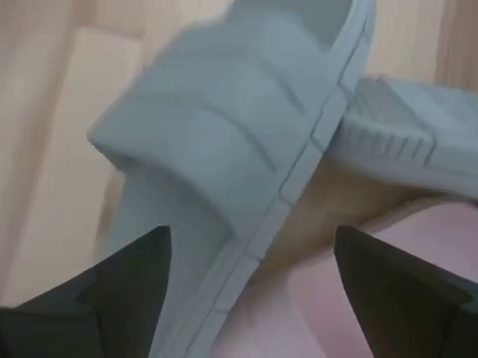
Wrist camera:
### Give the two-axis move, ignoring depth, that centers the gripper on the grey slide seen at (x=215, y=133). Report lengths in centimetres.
Left by 1.5 centimeters, up by 3.1 centimeters

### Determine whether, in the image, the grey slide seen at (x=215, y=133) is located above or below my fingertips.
Above

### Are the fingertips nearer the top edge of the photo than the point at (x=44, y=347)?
Yes

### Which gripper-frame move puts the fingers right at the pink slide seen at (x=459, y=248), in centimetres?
Right by 13.7 centimeters, down by 5.6 centimeters, forward by 8.1 centimeters

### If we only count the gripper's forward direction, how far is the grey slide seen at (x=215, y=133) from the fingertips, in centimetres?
Approximately 1.9 centimeters

